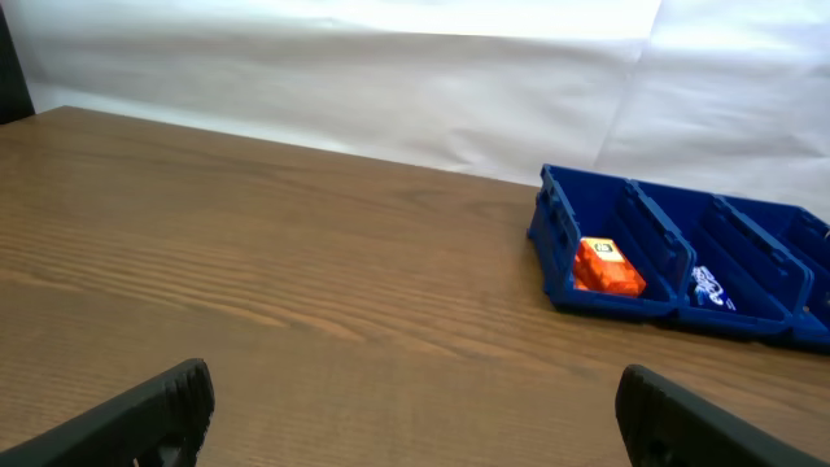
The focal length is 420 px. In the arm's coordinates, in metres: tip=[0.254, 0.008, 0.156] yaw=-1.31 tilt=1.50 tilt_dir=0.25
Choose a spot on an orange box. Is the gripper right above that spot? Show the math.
Orange box: pixel (606, 273)
Spot straight below the gripper: below the image
Error right in the image ≈ 0.181 m
Error up in the image ≈ 0.246 m
Image right, in the arm's axes = (cos(yaw), sin(yaw)) = (cos(-1.31), sin(-1.31)) = (0.258, -0.966)
Image up, in the arm's axes = (-sin(yaw), cos(yaw)) = (0.966, 0.258)
Move = error right * image right + error up * image up = 0.181 * (0.258, -0.966) + 0.246 * (0.966, 0.258) = (0.284, -0.111) m
Goal = tip + move = (0.254, 0.008) + (0.284, -0.111) = (0.538, -0.103) m
Distance to move = sqrt(0.284^2 + (-0.111)^2) = 0.305 m
Lined up (within 0.02 m)? 0.305 >= 0.02, so no
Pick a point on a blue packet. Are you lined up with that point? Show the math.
Blue packet: pixel (707, 293)
Spot straight below the gripper: below the image
Error right in the image ≈ 0.290 m
Error up in the image ≈ 0.259 m
Image right, in the arm's axes = (cos(yaw), sin(yaw)) = (cos(-1.31), sin(-1.31)) = (0.258, -0.966)
Image up, in the arm's axes = (-sin(yaw), cos(yaw)) = (0.966, 0.258)
Move = error right * image right + error up * image up = 0.290 * (0.258, -0.966) + 0.259 * (0.966, 0.258) = (0.325, -0.213) m
Goal = tip + move = (0.254, 0.008) + (0.325, -0.213) = (0.579, -0.205) m
Distance to move = sqrt(0.325^2 + (-0.213)^2) = 0.389 m
Lined up (within 0.02 m)? 0.389 >= 0.02, so no
